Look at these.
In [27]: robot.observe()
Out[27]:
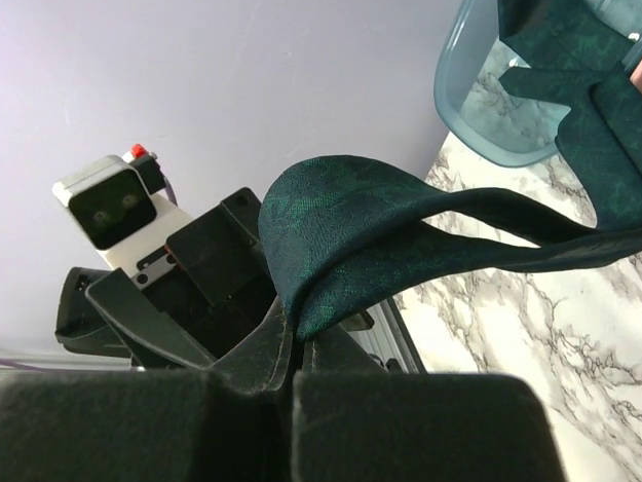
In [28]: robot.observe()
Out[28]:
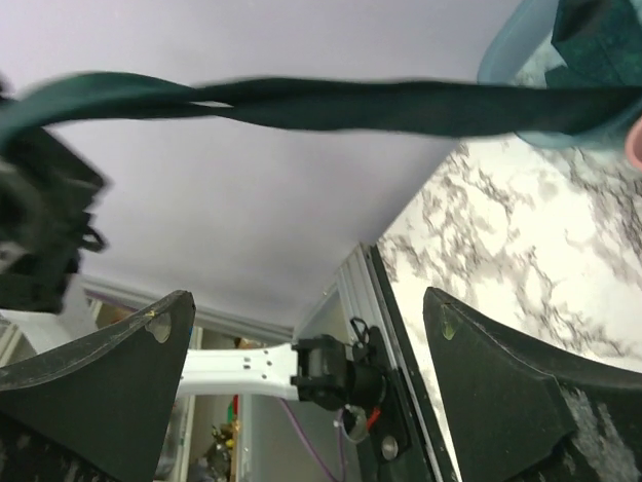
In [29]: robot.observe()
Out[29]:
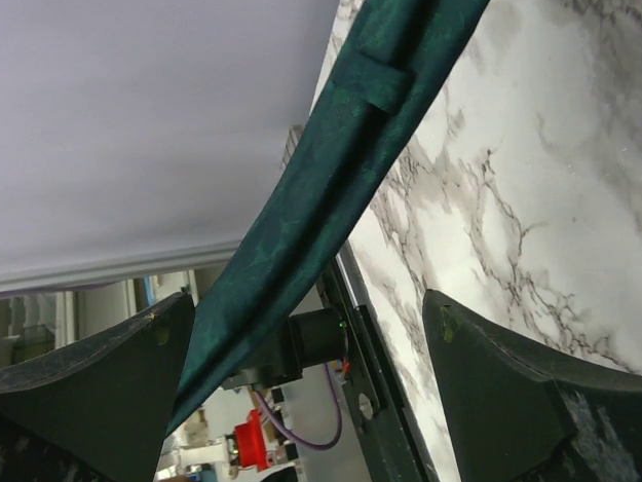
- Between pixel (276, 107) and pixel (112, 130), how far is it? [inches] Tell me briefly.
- Estimated: 8.1 inches.
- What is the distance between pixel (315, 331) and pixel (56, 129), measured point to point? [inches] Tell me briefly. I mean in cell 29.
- roughly 14.9 inches
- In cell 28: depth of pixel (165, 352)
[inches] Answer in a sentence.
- It's 4.7 inches away.
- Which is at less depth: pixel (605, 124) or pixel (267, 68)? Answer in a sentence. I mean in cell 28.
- Pixel (605, 124) is closest.
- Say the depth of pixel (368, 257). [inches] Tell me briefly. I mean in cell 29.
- 16.4 inches, roughly.
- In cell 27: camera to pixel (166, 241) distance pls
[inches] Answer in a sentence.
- I'd estimate 9.2 inches.
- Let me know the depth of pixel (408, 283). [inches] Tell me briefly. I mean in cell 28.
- Looks like 25.1 inches.
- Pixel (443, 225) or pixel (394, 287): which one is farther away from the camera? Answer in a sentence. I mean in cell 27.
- The more distant is pixel (443, 225).
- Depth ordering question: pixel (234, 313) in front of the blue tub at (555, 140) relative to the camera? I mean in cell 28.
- no
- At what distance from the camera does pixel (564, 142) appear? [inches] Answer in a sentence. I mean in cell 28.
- Pixel (564, 142) sits about 15.1 inches away.
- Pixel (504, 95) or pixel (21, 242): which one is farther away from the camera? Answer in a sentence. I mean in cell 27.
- I think pixel (21, 242).
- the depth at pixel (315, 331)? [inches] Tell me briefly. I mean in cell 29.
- About 17.8 inches.
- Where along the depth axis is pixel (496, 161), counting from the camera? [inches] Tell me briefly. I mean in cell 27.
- Somewhere near 14.9 inches.
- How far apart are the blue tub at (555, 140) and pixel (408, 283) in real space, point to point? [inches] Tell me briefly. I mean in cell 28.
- Around 12.3 inches, point to point.
